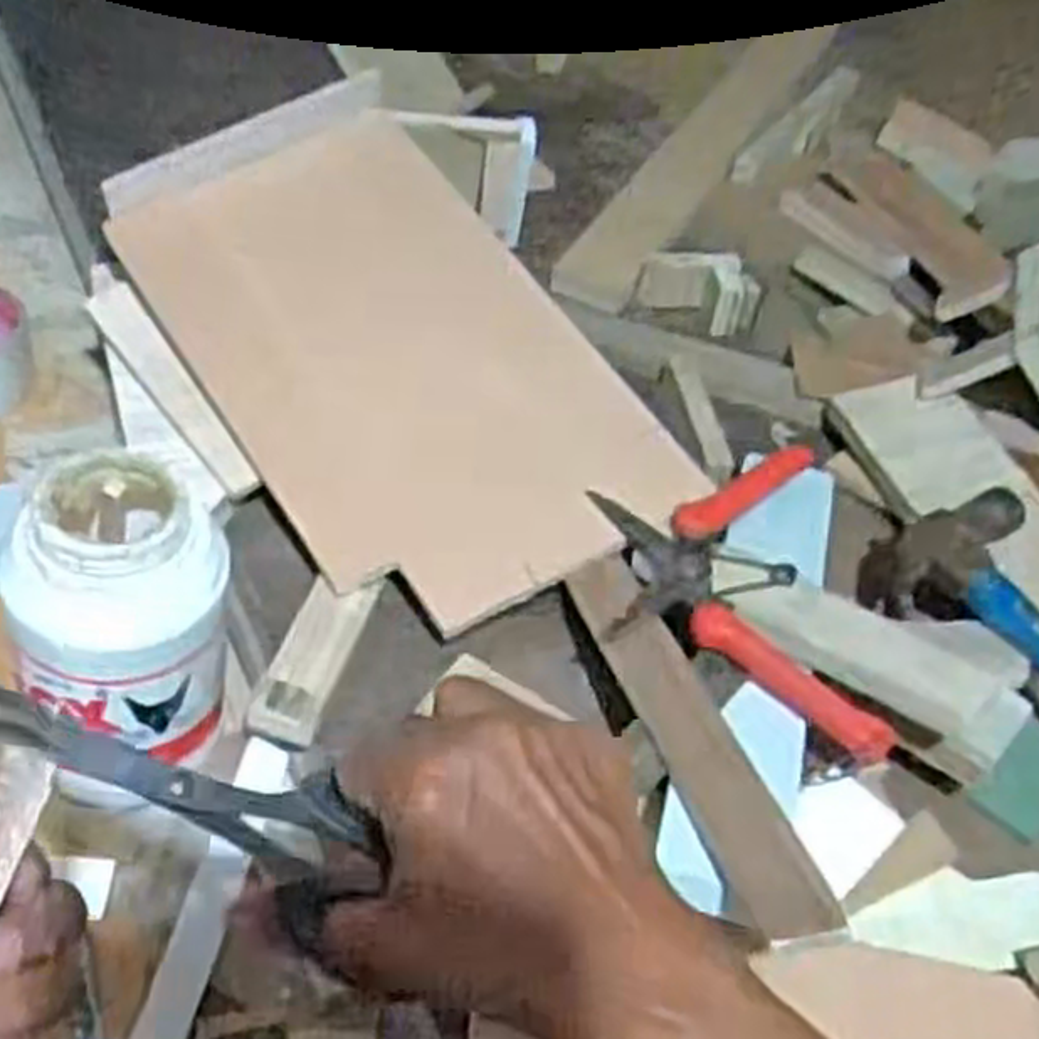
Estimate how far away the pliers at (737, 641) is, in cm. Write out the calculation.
Edges: (779, 448), (872, 764)
Real size parallel to the image plane ≈ 15.2 cm
Size in the image = √((872 − 779)² + (764 − 448)²) = 329 px
Focal length ≈ 1290 px
Depth = focal length × real size ÷ size in the image = 1290 × 15.2 ÷ 329 = 59.6 cm
